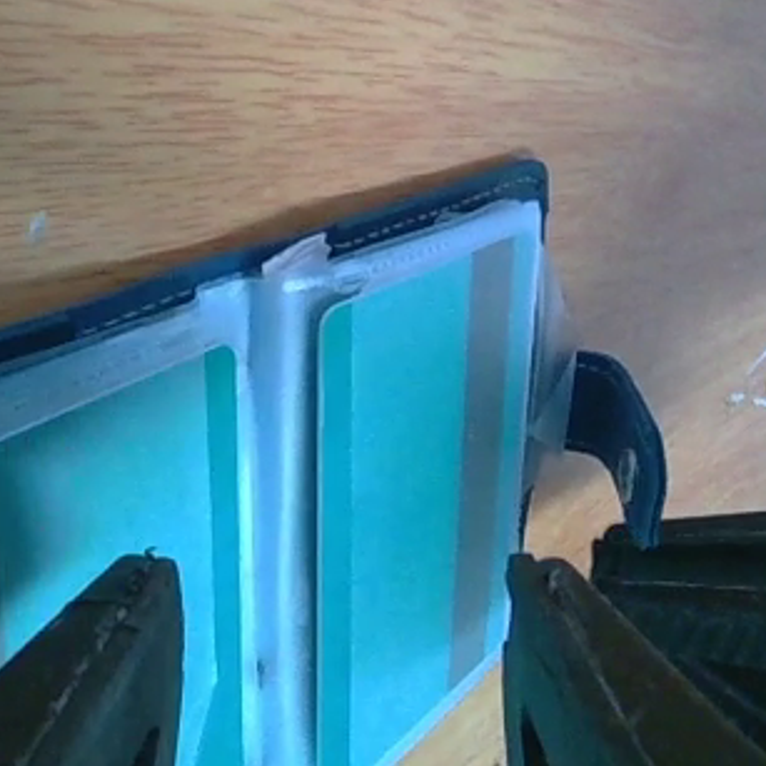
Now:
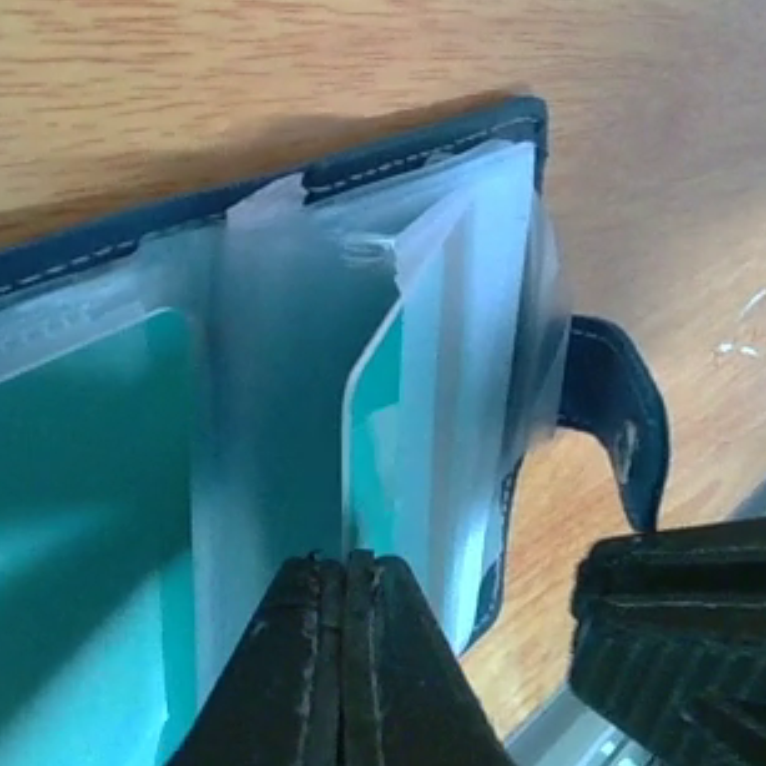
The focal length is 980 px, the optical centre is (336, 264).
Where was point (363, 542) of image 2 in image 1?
moved
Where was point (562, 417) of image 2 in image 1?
[569, 442]
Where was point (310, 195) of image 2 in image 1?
[334, 251]
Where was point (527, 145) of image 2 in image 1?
[532, 204]
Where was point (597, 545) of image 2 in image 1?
moved
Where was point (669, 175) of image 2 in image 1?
[672, 236]
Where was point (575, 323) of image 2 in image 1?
[579, 357]
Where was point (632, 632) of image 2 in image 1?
moved
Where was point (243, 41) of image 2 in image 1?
[286, 126]
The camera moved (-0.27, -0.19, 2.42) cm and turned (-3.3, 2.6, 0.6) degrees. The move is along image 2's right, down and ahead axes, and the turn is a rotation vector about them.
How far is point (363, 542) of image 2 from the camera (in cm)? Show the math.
In image 1: it moved, so can't triangulate
Estimated depth ~ 11.6 cm
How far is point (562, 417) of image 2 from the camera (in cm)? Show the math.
In image 1: (569, 442)
Lens distortion: small
Without the rotation = (569, 442) rotated by (3.3, -2.6, -0.6) degrees = (522, 381)
Parallax in x = 522 - 562 = -40 px
Pixels from centre = 522 - 336 = 186 px
Depth = (focal length * move right - pixels from centre * move ahead) / parallax = (980 * (-0.27) - 186 * 2.42) / (-40) = (-264.6 - 450.12) / (-40) = -714.72 / (-40) = 17.9 cm
